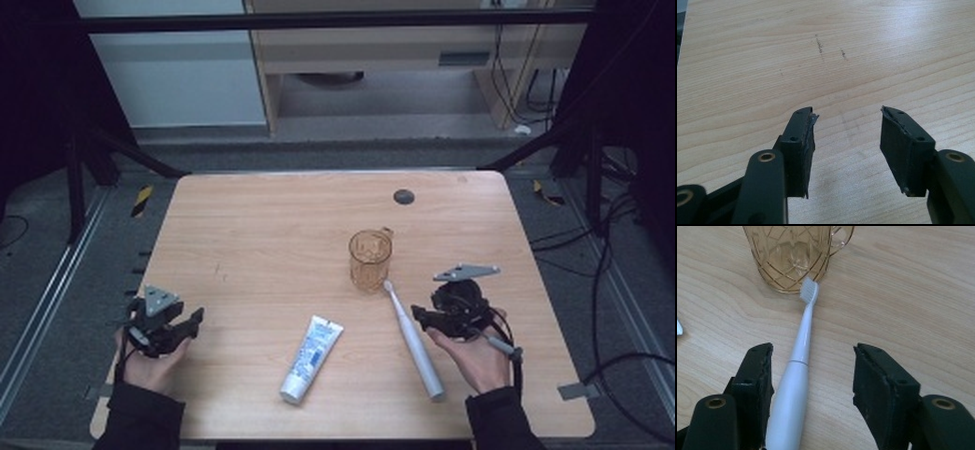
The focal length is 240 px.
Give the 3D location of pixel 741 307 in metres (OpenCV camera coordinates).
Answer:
(-0.081, -0.029, 0.224)

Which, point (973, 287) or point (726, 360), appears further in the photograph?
point (973, 287)

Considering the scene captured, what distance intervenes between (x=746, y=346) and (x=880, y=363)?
5.96 inches

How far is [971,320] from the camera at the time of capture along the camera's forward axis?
0.226 m

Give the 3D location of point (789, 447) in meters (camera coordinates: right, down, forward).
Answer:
(-0.025, 0.073, 0.157)

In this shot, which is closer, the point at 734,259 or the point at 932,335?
the point at 932,335

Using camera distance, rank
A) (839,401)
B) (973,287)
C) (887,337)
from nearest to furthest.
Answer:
(839,401) → (887,337) → (973,287)

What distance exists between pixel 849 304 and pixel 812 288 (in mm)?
37

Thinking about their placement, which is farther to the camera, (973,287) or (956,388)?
(973,287)

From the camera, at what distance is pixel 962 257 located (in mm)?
258

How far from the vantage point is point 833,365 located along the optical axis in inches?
7.99

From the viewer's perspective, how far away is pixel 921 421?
6.9cm

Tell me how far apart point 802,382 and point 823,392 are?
2.4cm

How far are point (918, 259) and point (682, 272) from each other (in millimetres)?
245

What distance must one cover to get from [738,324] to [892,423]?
178mm

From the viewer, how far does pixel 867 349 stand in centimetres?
9.5

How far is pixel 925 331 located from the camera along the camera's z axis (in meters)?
0.220

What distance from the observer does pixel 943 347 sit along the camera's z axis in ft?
0.703

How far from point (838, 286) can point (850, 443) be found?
141mm

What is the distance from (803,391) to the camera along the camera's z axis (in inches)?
6.94

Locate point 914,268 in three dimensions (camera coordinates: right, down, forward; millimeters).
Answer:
(85, -67, 250)

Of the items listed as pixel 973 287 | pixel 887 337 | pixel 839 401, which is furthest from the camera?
pixel 973 287

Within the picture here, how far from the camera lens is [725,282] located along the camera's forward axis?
0.237 meters
